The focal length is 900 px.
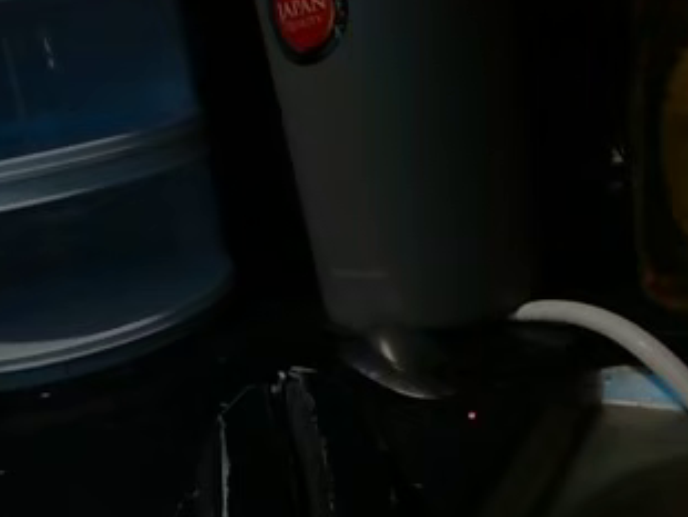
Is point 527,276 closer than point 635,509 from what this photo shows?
No

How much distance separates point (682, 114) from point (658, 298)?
0.274 feet

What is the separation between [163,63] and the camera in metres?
0.536

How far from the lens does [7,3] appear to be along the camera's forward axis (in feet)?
1.340

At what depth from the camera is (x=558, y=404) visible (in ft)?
1.246

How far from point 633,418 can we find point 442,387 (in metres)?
0.082

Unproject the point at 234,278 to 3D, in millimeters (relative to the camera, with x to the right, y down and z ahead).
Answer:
(-65, 11, 529)

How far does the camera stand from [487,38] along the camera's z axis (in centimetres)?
40.5

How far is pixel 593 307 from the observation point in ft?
1.451

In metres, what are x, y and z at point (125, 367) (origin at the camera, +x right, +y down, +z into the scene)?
(-0.112, 0.055, 0.451)

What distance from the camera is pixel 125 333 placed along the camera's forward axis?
0.457 meters

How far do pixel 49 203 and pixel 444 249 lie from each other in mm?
189

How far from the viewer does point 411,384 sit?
0.383 m

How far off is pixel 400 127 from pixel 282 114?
0.217ft

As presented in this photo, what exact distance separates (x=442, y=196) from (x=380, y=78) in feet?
0.195

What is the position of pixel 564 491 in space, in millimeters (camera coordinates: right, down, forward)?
(82, 87, 352)

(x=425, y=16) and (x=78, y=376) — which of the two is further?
(x=78, y=376)

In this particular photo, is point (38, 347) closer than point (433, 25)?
No

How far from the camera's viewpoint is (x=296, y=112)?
16.84 inches

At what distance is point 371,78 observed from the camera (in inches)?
15.69

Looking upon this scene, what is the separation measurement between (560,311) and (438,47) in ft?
0.427
